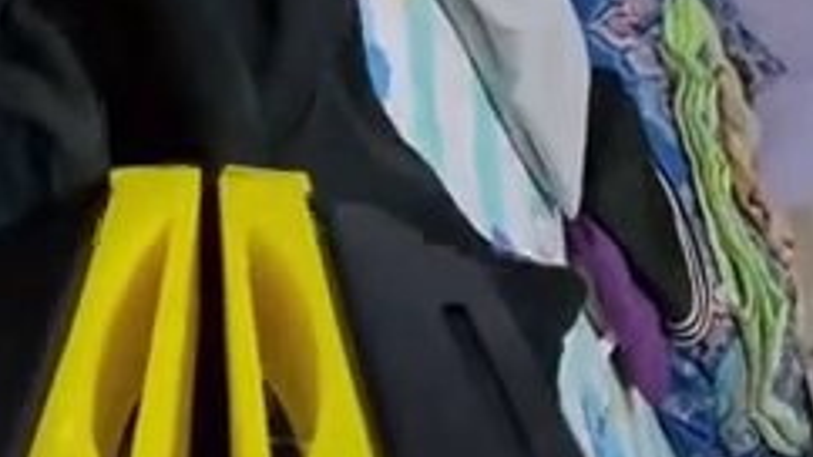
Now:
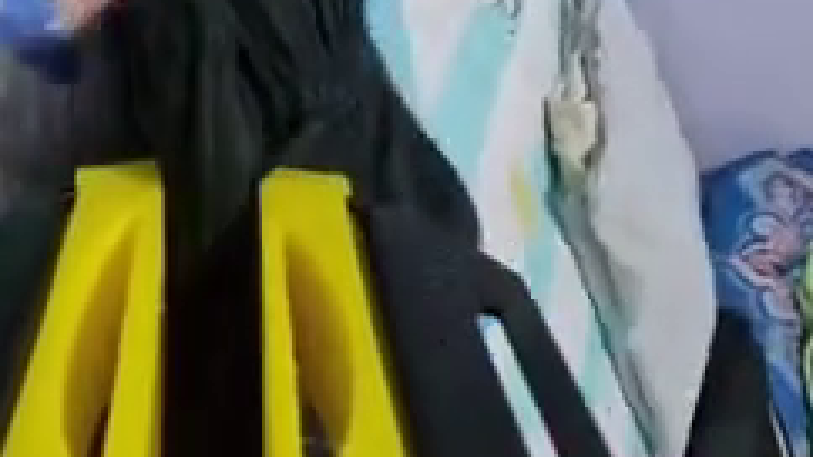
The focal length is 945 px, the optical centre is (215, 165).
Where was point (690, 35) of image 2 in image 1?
out of view
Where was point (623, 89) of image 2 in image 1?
out of view
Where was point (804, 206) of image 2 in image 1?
out of view
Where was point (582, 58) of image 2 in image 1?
out of view
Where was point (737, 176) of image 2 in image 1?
out of view
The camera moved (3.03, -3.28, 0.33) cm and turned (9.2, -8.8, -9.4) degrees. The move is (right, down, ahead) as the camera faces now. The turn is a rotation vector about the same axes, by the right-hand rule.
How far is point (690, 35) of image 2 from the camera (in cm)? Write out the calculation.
In image 1: out of view, so can't triangulate
Depth by eye ≈ 170.8 cm
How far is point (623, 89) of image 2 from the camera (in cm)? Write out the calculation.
In image 1: out of view, so can't triangulate
Depth by eye ≈ 90.1 cm
